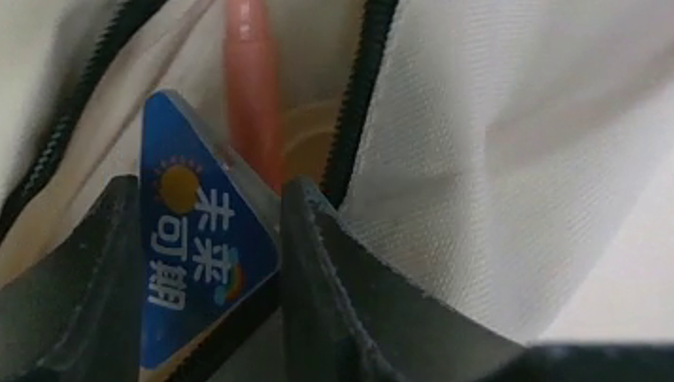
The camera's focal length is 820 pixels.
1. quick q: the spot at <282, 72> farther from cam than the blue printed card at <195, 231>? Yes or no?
Yes.
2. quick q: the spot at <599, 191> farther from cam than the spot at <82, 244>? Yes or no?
Yes.
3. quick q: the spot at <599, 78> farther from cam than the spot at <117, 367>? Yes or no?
Yes.
